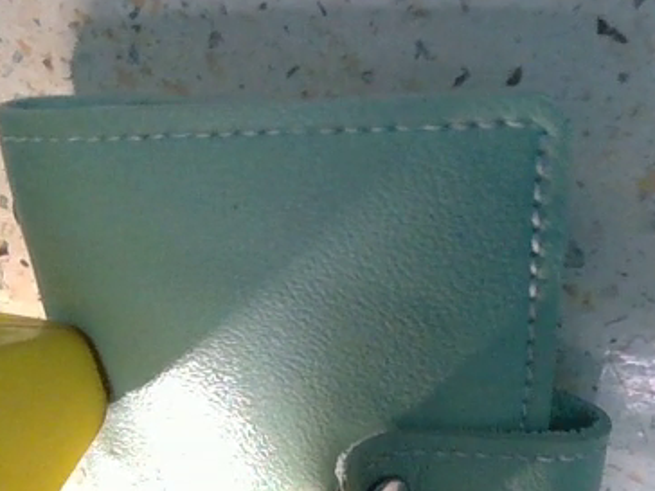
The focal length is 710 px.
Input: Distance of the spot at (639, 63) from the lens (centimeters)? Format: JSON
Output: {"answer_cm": 8.3}
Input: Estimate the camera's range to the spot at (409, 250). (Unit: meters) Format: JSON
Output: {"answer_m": 0.084}
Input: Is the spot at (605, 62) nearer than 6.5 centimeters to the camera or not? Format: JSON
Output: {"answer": false}
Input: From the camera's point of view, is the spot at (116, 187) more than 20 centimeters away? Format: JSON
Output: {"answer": false}
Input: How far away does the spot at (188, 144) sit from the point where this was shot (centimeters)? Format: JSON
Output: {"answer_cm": 8.8}
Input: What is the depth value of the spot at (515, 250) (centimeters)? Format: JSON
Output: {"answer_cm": 8.1}
